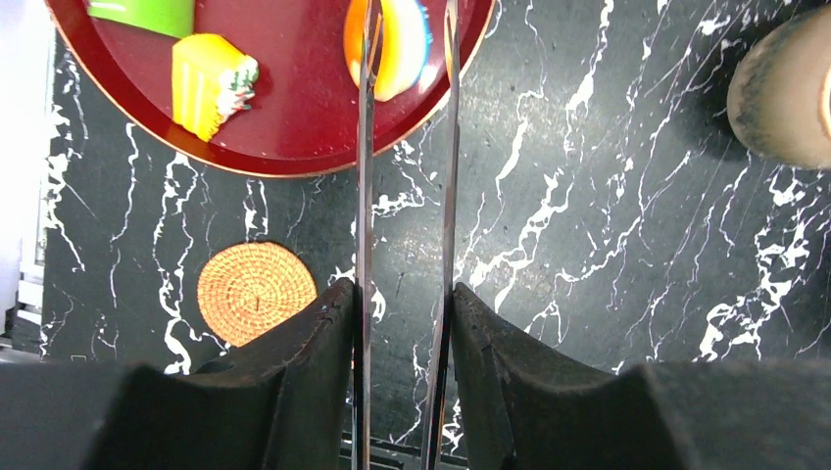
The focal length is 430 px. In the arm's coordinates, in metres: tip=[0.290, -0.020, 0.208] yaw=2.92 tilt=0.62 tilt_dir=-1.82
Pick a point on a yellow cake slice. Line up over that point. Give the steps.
Yellow cake slice: at (215, 70)
Spot straight below the gripper: (399, 198)
Gap right in the picture ≈ -0.116 m
Gap up in the picture ≈ 0.090 m
Picture right, in the arm's axes = (cos(yaw), sin(yaw)) = (cos(2.92), sin(2.92)) = (-0.976, 0.220)
Picture up, in the arm's axes = (-sin(yaw), cos(yaw)) = (-0.220, -0.976)
Move = gap right · picture right + gap up · picture up = -0.116 · (-0.976, 0.220) + 0.090 · (-0.220, -0.976) = (0.093, -0.113) m
New position = tip + move = (0.290, -0.020) + (0.093, -0.113) = (0.383, -0.133) m
Distance to move = √(0.093² + (-0.113)²) = 0.146 m
Lined up to begin with (within 0.02 m)? 0.146 ≥ 0.02, so no
